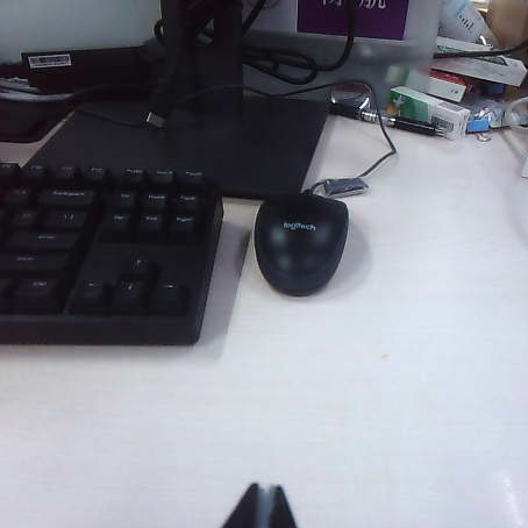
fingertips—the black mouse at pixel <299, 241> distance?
The black mouse at pixel <299, 241> is 239 millimetres away.
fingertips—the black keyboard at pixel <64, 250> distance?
The black keyboard at pixel <64, 250> is 248 millimetres away.
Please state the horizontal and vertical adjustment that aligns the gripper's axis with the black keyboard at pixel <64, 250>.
The sideways and vertical offset from the gripper's axis to the black keyboard at pixel <64, 250> is 134 millimetres left and 50 millimetres down.
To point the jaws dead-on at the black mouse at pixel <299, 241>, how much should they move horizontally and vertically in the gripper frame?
The sideways and vertical offset from the gripper's axis to the black mouse at pixel <299, 241> is 4 millimetres left and 57 millimetres down.
